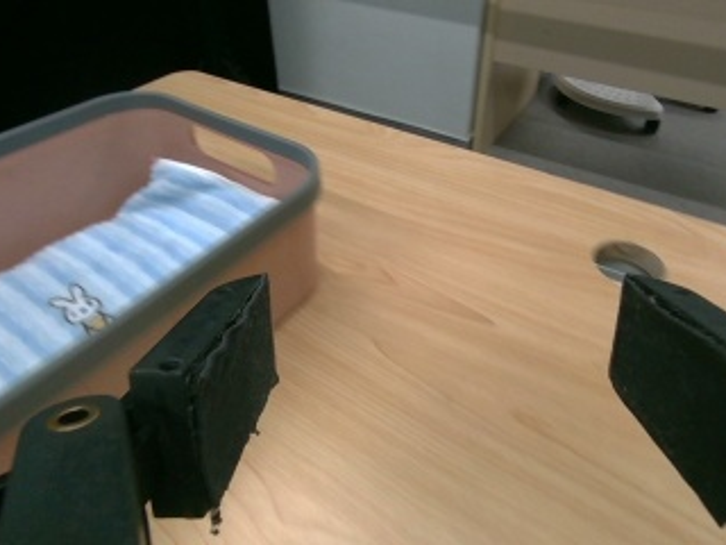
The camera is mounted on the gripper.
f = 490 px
Okay, how far behind pixel <606, 466> does the basket at <296, 244> sit in cm? Answer in JSON.
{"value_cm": 4.9}

Given 20 cm, is pixel <66, 298> nearer the camera than that? Answer in JSON.
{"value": false}

How far is pixel <718, 91> from the basket at <296, 244> in cm? Answer in JSON.
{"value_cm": 124.2}

Between pixel <100, 130> and pixel <718, 91>, what's closest to the camera? Answer in JSON.
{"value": "pixel <100, 130>"}

